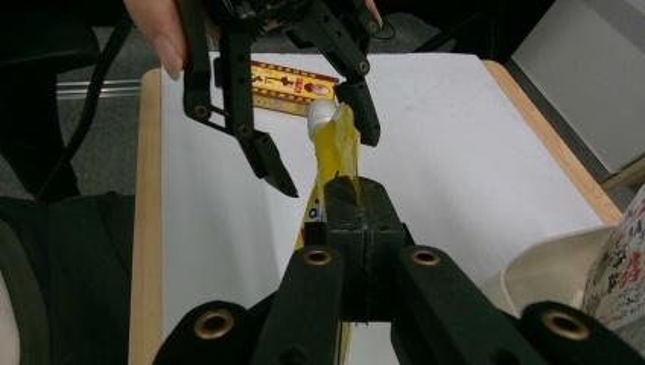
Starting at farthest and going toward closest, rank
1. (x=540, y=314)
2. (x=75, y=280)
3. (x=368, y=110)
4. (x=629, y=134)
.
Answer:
(x=629, y=134) > (x=75, y=280) > (x=368, y=110) > (x=540, y=314)

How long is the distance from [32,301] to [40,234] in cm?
7.3

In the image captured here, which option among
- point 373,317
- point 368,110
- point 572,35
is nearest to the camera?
point 373,317

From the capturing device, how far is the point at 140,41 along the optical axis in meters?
1.389

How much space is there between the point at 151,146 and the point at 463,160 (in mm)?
376

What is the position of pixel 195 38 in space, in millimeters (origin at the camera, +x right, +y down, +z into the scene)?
(-55, -64, 144)

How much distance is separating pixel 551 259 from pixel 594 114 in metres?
1.372

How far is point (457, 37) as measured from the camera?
1.519m

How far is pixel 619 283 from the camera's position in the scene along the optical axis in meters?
0.207

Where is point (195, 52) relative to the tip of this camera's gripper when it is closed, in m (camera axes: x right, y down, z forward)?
(-0.065, -0.066, 0.033)

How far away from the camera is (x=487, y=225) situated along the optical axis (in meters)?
0.372

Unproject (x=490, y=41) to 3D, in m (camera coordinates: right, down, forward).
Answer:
(0.715, -0.597, 1.382)

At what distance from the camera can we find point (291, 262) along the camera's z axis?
0.071 metres

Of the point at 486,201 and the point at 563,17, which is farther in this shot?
the point at 563,17

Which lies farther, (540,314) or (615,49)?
(615,49)

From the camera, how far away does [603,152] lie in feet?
4.291

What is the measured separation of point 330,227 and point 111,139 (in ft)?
4.097

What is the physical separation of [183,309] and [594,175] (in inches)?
63.93

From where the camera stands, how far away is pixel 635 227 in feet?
0.730

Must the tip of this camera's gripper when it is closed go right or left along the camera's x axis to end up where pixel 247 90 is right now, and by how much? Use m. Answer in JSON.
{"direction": "left", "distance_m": 0.045}

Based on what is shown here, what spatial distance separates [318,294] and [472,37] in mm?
1694

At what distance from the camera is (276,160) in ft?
0.580

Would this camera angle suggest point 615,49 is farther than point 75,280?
Yes

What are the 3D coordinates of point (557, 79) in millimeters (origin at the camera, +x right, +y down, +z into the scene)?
(1046, -458, 1449)

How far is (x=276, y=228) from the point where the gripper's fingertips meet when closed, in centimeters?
22.4

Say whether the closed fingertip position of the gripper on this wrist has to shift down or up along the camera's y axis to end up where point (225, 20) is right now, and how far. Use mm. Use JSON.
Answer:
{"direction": "up", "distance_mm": 82}

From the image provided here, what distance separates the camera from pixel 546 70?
1490mm
